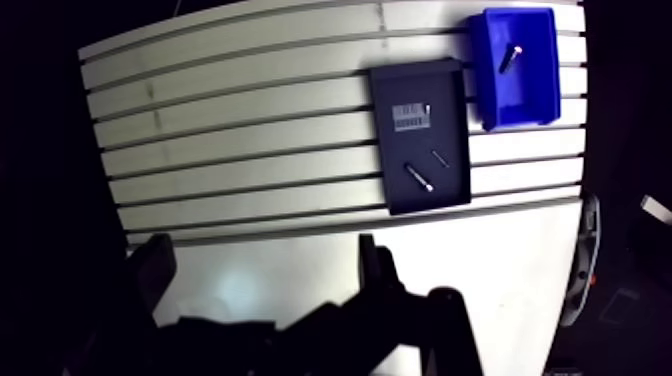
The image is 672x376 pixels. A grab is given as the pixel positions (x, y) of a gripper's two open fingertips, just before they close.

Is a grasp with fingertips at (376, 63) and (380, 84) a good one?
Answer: No

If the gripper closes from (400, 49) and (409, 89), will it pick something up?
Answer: Yes

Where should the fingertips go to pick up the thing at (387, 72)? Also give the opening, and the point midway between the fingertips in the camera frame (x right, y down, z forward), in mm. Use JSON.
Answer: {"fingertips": [[428, 78], [429, 53]], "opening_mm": 35, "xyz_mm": [131, -180, 487]}

